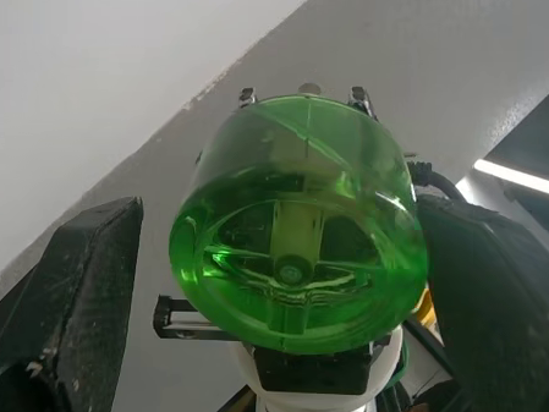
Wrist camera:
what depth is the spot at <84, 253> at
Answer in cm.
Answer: 7.2 cm
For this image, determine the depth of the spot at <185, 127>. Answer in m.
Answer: 0.648 m
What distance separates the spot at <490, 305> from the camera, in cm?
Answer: 7.5 cm
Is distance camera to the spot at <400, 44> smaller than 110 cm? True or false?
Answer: true
